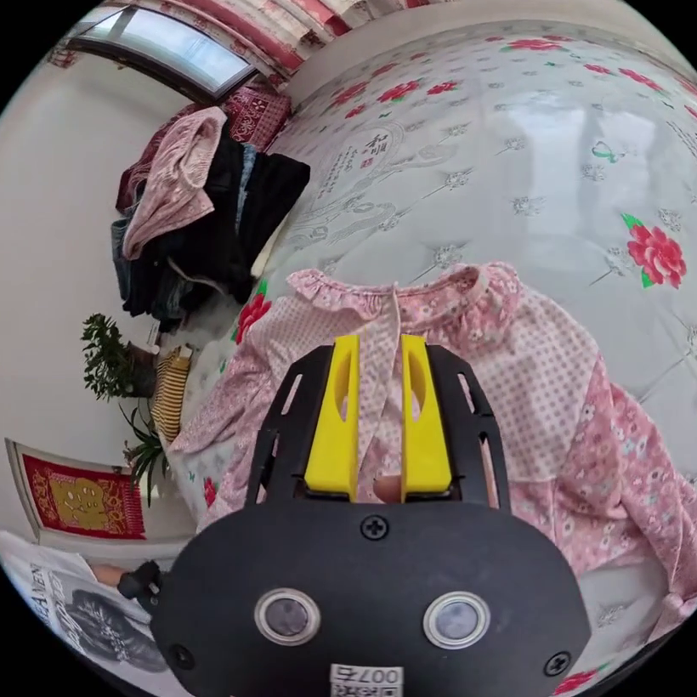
In this image, the surface at [231, 354] is behind the surface at [557, 262] by roughly 33.6 cm.
Of the surface at [562, 422] and the surface at [473, 356], the more remote from the camera is the surface at [473, 356].
In this image, the depth of the surface at [310, 220] is roughly 45.1 cm.
Along the camera's viewing axis, the surface at [404, 236] is 29.0 cm out.
Relative to the camera, the surface at [448, 324] sits at a depth of 19.9 cm.
The distance from the surface at [310, 220] to the surface at [448, 324] is 38.8 cm.
The actual distance between the surface at [557, 262] and the surface at [231, 354] is close to 58.1 cm.
